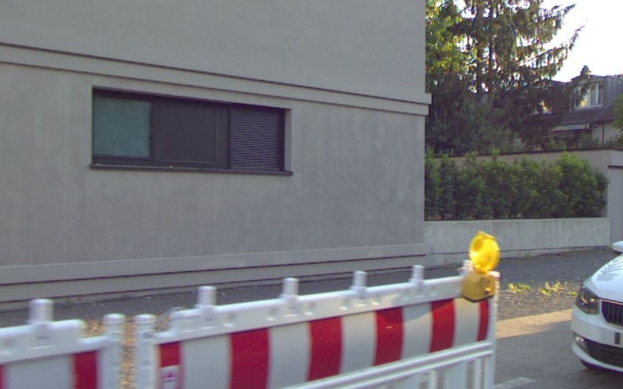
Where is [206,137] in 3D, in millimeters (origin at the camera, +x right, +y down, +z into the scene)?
(-1621, -834, 10719)

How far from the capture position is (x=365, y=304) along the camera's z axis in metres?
9.42

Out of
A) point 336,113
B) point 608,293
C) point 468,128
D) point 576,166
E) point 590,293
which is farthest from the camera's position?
point 468,128

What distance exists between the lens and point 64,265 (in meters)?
9.00

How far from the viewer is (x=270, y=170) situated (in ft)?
36.8

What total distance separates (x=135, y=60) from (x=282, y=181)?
3.04 metres

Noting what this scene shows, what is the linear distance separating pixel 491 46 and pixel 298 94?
29924 millimetres

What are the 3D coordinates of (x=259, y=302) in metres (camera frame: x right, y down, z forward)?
(-0.71, 1.41, 9.49)

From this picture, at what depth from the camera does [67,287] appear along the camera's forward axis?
9.08 meters

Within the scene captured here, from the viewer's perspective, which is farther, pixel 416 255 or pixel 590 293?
pixel 416 255

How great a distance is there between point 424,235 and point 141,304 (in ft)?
20.7

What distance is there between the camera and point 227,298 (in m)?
9.83

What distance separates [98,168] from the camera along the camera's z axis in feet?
30.9

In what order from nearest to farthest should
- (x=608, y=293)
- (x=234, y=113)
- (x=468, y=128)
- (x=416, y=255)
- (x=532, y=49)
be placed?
(x=608, y=293) → (x=234, y=113) → (x=416, y=255) → (x=468, y=128) → (x=532, y=49)

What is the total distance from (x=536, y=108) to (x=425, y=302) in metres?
29.6

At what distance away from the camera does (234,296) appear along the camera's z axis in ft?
32.8

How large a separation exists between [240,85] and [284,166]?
1568 mm

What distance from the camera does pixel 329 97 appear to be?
12.0 meters

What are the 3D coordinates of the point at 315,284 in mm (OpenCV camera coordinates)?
(51, 1386, 11128)

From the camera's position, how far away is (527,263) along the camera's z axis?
1459 cm

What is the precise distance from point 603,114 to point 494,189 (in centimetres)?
2717

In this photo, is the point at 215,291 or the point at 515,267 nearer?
the point at 215,291

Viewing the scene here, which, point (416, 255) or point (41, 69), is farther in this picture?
point (416, 255)
